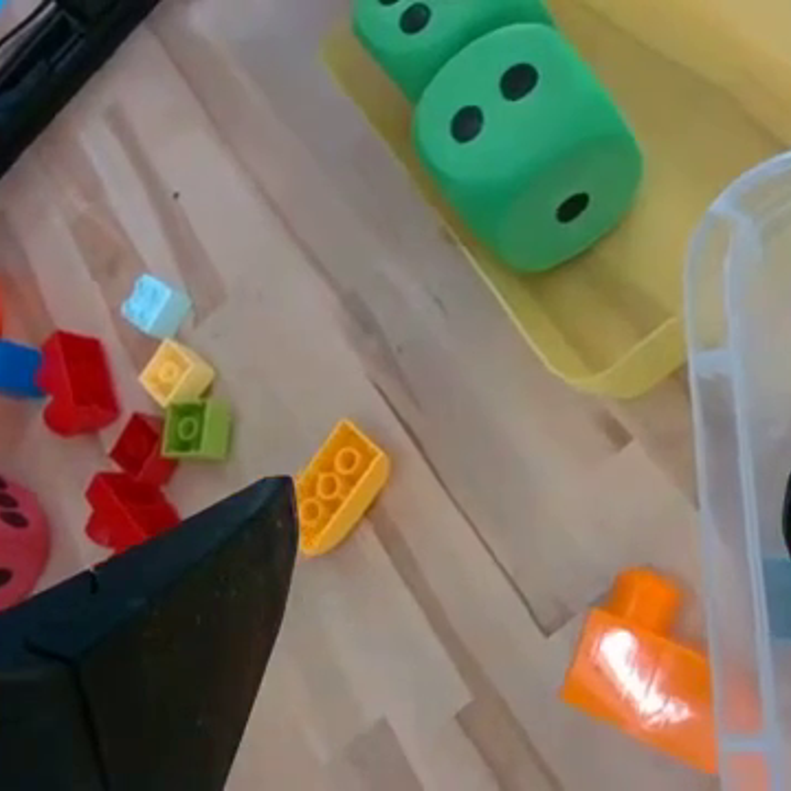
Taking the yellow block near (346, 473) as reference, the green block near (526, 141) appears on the right side in the photo.
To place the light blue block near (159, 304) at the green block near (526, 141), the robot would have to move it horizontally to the right in the image.
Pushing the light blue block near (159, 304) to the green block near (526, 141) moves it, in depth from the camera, closer
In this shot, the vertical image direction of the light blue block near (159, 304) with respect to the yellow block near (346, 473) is up.
